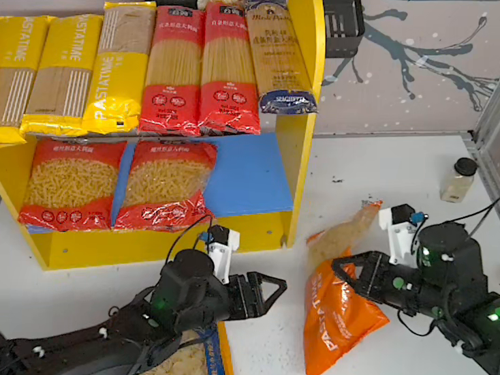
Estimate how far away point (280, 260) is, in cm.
100.6
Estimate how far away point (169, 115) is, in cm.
66.1
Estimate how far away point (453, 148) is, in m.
1.216
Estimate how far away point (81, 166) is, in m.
0.929
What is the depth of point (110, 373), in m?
0.582
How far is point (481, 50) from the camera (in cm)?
108.8
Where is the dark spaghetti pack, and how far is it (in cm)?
(285, 86), 69.8 cm
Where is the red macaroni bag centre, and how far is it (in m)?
(71, 185), 0.911 m
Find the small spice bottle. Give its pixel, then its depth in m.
(455, 189), 1.058 m
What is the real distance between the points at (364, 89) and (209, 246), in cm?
63.3
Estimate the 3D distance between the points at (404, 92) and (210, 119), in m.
0.715
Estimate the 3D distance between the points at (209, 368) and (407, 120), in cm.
79.1
